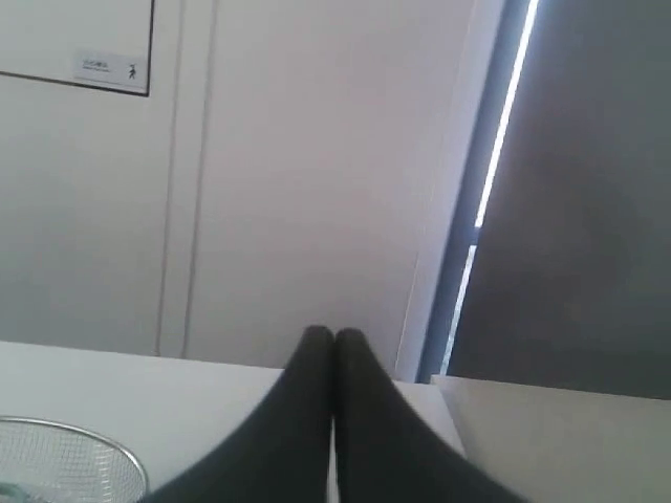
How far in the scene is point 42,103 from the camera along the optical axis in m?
1.15

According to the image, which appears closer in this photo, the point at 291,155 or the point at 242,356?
the point at 291,155

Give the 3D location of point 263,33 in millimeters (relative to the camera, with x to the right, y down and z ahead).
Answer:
(-152, -420, 1111)

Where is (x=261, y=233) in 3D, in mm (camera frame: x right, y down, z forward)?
(-175, 9, 1240)

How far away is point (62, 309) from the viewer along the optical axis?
4.177ft

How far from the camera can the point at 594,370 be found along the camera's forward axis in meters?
1.26

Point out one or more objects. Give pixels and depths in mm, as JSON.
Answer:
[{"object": "bright strip", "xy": [507, 113], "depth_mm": 1098}]

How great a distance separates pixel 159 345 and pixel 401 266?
639 millimetres

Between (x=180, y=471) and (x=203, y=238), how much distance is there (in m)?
0.68

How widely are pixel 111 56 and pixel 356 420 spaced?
1.22m

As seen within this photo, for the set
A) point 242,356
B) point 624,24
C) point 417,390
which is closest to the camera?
point 417,390

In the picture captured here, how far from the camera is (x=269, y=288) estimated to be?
127.9 cm

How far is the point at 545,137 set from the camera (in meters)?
1.11

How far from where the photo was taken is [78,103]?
3.769ft

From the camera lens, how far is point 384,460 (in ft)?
0.22

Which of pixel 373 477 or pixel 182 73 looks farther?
pixel 182 73

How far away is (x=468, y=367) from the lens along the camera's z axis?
1.27 metres

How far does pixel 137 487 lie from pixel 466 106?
964 mm
